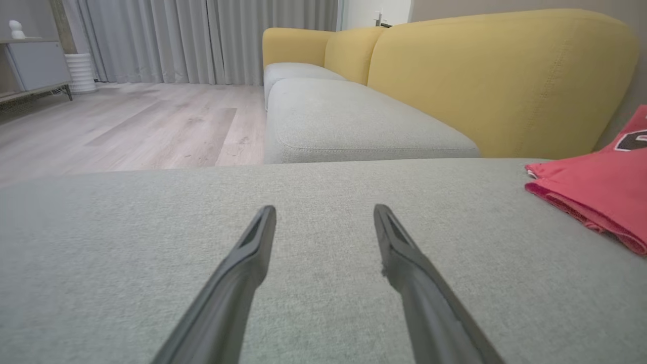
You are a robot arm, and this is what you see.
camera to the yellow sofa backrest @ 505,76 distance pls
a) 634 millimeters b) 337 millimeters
a

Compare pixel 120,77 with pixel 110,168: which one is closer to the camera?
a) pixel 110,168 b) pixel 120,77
a

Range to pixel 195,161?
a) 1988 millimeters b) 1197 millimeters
b

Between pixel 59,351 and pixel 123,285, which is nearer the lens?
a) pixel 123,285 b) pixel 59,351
b

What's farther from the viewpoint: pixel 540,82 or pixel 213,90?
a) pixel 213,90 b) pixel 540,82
a

